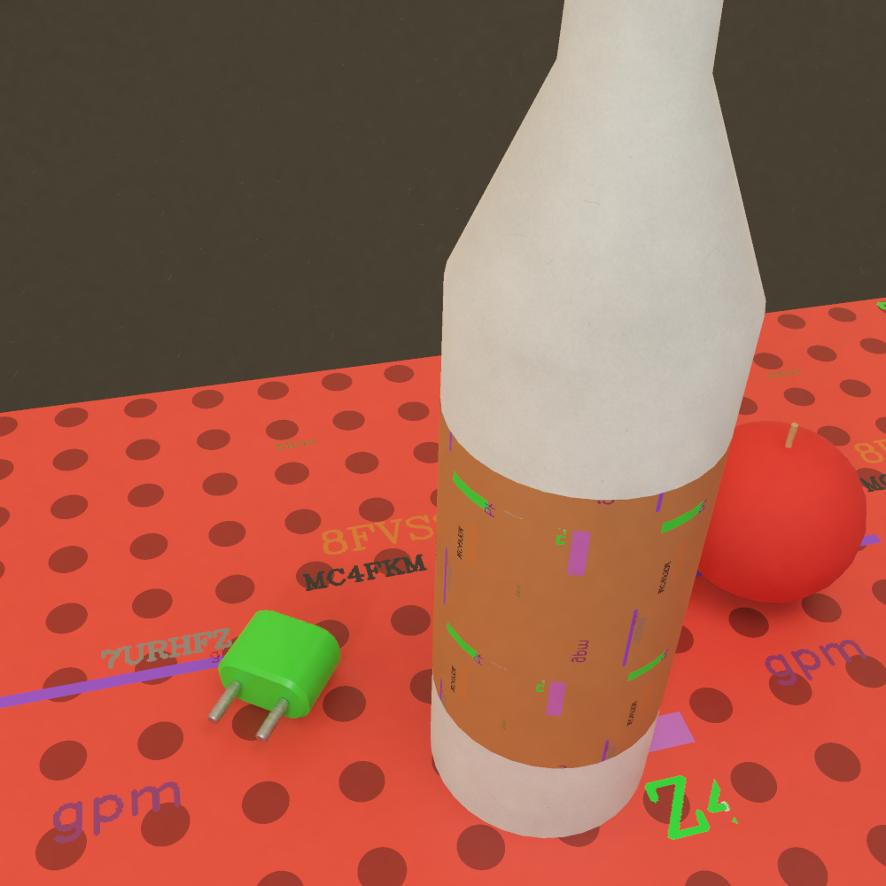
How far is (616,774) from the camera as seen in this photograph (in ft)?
1.049

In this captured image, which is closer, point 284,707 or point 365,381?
point 284,707

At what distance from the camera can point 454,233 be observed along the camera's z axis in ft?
8.406

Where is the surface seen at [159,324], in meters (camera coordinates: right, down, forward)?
(-0.615, -0.256, 2.210)

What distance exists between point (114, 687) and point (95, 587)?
0.053m

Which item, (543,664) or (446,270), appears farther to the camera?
(543,664)

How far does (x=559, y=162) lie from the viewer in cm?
20.8

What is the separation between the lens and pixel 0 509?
44.4cm

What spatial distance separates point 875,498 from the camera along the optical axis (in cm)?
46.4

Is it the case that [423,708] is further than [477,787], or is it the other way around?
[423,708]

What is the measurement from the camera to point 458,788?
33.7 centimetres

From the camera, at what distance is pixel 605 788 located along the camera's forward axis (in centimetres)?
32.2

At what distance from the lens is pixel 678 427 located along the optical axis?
227 millimetres

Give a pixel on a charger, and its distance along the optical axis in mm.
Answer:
(276, 668), 355 mm

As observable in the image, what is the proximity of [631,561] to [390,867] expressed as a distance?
14.2 cm

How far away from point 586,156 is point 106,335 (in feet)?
6.931

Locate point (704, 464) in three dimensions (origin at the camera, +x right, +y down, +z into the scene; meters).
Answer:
(0.062, 0.005, 0.243)
